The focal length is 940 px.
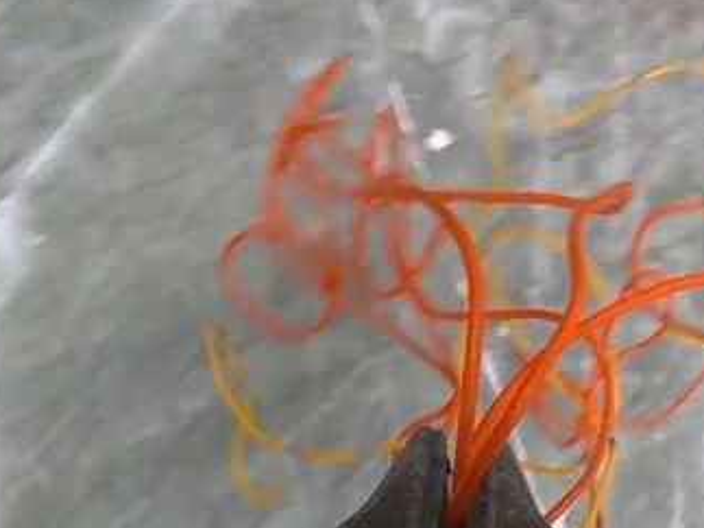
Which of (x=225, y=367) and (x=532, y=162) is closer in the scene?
(x=225, y=367)

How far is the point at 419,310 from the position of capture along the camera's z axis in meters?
0.279

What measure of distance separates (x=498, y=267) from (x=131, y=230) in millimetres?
106

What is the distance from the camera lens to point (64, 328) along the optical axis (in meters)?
0.248

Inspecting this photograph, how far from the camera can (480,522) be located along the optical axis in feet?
0.334

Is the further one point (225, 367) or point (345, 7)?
point (345, 7)

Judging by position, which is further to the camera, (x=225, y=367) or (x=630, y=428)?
(x=630, y=428)

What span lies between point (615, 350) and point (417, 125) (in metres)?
0.096

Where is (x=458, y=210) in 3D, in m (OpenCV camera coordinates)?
(0.033, -0.016, 0.287)

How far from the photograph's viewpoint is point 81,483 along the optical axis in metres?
0.245

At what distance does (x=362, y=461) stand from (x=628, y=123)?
144 millimetres

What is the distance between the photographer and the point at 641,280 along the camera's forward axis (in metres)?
0.305

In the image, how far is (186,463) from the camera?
0.253 m

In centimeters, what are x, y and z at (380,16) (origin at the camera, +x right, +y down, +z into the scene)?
(1.0, -7.2, 28.6)

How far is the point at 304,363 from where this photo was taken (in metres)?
0.266

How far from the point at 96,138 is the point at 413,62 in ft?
0.304

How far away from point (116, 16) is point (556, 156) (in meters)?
0.134

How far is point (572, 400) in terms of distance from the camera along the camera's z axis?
0.291 meters

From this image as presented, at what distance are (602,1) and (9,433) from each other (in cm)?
22.2

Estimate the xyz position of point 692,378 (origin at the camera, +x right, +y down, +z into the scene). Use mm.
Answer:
(116, 39, 307)

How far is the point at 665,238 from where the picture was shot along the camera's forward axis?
0.310 metres
